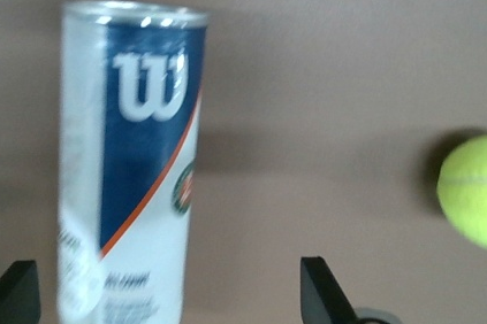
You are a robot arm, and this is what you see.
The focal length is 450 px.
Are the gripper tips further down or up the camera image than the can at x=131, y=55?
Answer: Down
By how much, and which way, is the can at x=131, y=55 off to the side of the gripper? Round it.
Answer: Left by 0.02 m
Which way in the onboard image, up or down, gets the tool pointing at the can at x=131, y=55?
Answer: Up
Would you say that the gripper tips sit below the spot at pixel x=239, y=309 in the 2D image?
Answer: No
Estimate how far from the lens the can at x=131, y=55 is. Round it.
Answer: About 0.20 m
